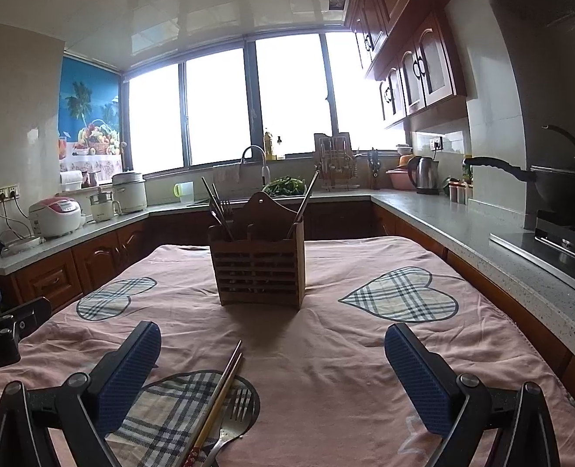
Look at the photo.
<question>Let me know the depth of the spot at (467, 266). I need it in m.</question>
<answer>From the lens, the spot at (467, 266) is about 0.48 m away.</answer>
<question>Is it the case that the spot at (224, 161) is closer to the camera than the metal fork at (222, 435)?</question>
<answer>No.</answer>
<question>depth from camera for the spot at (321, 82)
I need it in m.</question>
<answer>The spot at (321, 82) sits 2.08 m from the camera.</answer>
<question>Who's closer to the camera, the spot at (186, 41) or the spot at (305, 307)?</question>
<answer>Of the two, the spot at (186, 41) and the spot at (305, 307), the one nearest the camera is the spot at (305, 307).</answer>
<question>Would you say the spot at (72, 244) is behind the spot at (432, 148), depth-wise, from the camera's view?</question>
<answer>No.</answer>
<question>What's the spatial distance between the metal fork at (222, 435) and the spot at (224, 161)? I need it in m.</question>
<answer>Measured in 3D, the distance from the metal fork at (222, 435) to the spot at (224, 161) is 2.30 m.</answer>
